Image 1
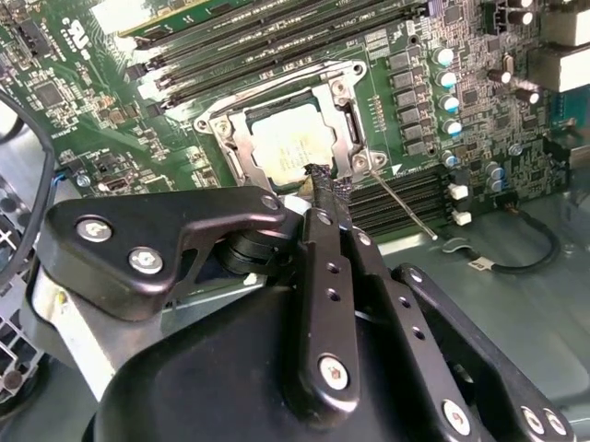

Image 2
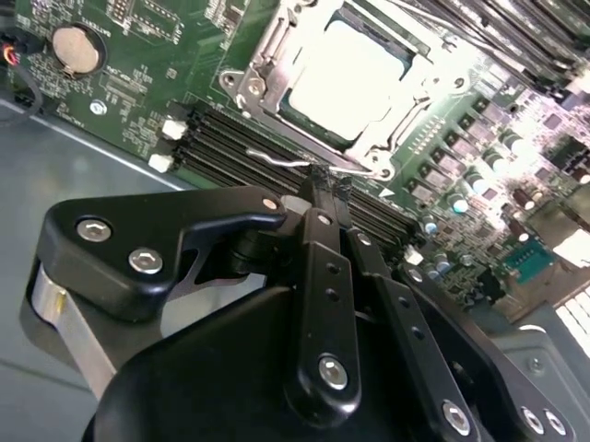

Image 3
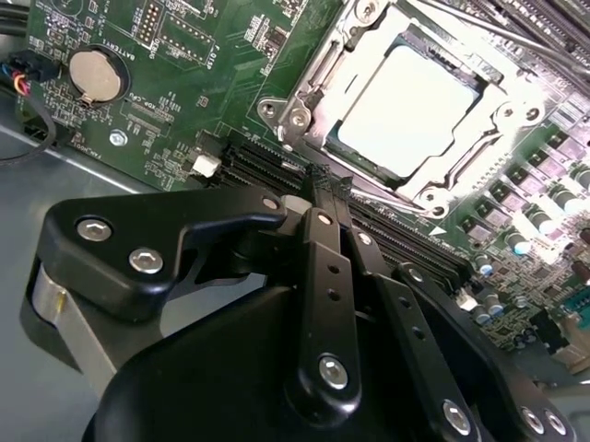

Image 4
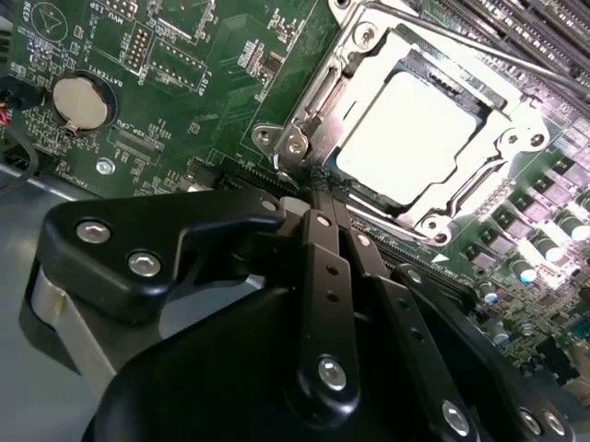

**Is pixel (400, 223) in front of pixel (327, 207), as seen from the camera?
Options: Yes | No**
No

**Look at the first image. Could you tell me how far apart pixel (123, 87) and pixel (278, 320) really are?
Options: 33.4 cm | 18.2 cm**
18.2 cm

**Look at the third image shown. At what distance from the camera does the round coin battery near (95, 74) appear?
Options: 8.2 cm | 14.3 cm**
14.3 cm

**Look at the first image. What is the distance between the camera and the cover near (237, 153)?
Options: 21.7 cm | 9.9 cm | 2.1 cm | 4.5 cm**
21.7 cm

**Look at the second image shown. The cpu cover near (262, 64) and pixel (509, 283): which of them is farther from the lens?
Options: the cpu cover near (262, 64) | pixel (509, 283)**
pixel (509, 283)

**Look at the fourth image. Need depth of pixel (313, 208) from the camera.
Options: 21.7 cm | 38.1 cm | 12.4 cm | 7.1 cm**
12.4 cm

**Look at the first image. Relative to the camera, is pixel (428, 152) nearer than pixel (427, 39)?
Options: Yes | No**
No

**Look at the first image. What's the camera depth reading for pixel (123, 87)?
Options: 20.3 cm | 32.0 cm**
20.3 cm

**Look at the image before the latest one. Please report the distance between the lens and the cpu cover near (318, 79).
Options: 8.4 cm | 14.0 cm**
14.0 cm

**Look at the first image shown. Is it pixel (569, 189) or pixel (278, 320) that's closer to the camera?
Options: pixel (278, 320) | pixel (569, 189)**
pixel (278, 320)

